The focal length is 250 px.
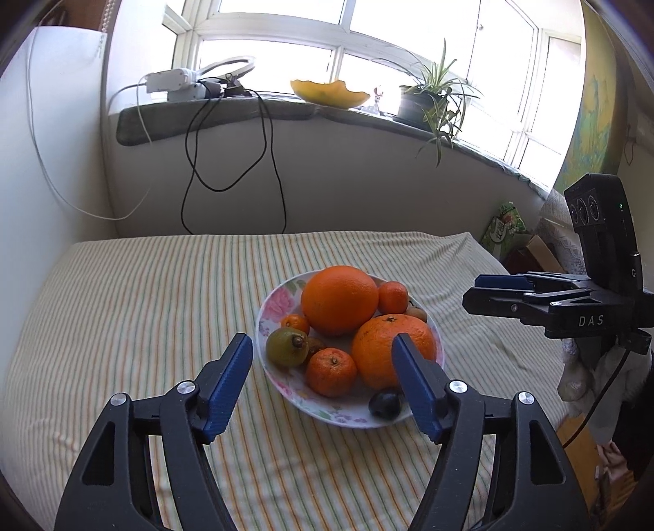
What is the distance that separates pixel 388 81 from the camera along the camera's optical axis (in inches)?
40.18

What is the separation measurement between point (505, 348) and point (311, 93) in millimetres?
571

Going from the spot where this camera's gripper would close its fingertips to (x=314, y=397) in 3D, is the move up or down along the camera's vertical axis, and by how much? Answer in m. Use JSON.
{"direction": "down", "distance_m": 0.059}

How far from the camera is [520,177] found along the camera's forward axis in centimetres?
65.8

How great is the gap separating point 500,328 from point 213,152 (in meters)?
0.575

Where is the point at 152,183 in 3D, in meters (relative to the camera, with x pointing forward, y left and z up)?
(0.410, 0.351, 0.183)

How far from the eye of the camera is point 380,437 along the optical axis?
169 millimetres

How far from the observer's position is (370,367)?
0.175 metres

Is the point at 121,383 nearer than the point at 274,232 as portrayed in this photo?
Yes

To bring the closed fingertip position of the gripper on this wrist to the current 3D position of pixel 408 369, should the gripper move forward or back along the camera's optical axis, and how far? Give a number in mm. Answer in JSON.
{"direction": "back", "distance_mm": 44}

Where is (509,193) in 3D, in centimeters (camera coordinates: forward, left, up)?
(69.9, -68.8, 28.8)

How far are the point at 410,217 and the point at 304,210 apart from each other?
0.300m

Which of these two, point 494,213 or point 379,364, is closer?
point 379,364

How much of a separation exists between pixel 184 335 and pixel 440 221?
731 mm

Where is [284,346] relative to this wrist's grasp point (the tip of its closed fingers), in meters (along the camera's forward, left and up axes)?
(0.042, 0.027, -0.019)

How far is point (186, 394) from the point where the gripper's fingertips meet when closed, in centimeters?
7.8

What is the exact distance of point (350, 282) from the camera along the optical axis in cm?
21.7

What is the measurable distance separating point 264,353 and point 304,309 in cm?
5.6

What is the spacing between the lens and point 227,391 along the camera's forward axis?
78 mm

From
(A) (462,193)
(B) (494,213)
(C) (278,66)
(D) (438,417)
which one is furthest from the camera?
(C) (278,66)

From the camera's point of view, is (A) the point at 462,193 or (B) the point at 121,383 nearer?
(B) the point at 121,383

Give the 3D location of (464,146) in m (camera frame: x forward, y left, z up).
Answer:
(0.574, -0.411, 0.363)

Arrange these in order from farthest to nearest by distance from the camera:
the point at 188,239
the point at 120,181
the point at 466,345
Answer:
the point at 120,181, the point at 188,239, the point at 466,345

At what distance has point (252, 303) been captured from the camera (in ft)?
0.867

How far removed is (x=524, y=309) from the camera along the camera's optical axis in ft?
0.380

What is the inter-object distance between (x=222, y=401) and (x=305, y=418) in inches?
5.04

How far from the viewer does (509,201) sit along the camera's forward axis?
2.379 ft
